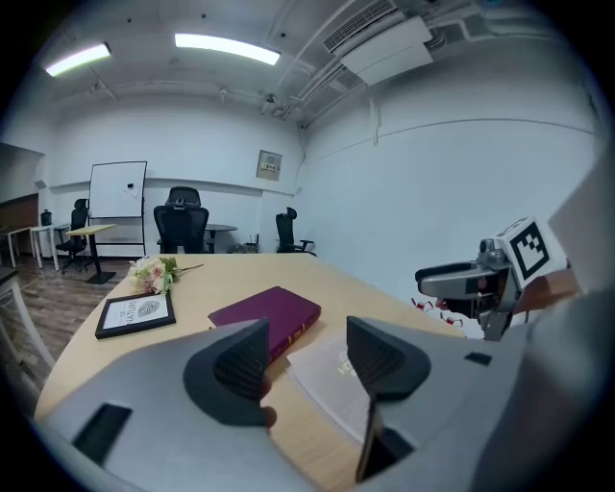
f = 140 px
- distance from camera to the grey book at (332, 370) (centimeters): 18.4
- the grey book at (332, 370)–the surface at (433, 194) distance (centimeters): 143.6
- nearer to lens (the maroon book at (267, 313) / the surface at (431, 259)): maroon book at (267, 313)
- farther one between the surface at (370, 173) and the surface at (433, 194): surface at (370, 173)
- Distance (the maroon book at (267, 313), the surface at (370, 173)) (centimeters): 175.4
